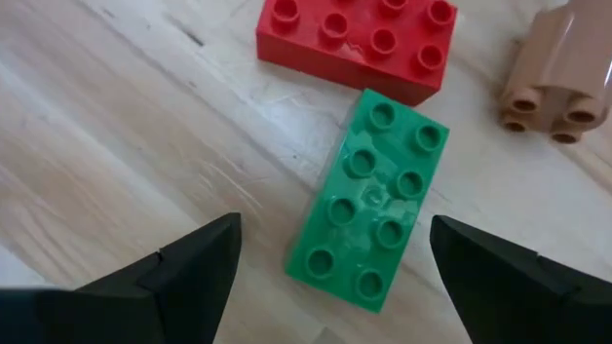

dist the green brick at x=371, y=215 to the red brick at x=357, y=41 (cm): 5.2
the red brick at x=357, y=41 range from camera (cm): 9.4
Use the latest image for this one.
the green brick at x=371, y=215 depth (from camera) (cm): 9.0
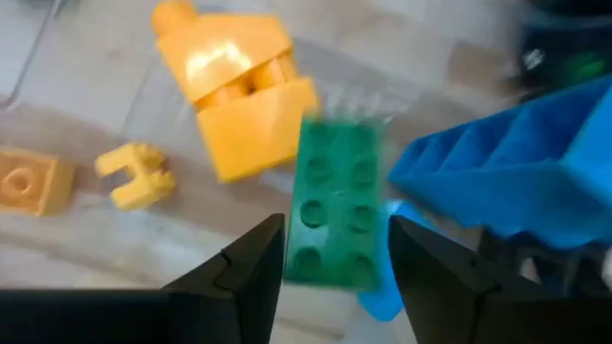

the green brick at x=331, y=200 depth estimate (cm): 9.8
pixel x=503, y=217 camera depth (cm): 13.7
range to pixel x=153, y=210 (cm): 19.2
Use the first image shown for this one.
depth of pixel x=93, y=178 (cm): 9.8
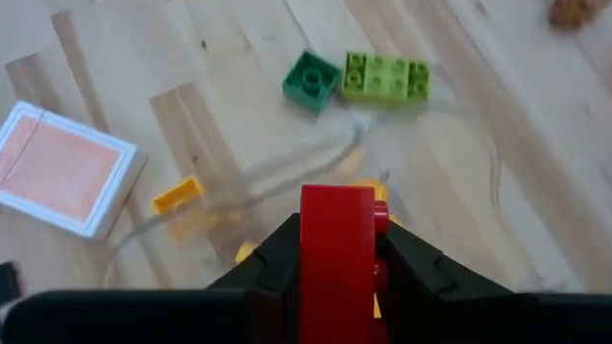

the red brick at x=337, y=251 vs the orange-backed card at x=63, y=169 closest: red brick
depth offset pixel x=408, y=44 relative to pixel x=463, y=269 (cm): 19.2
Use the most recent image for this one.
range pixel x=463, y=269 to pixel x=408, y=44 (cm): 23.5
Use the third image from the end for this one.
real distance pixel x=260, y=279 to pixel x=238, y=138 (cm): 4.6
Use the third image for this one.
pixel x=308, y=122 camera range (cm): 24.3
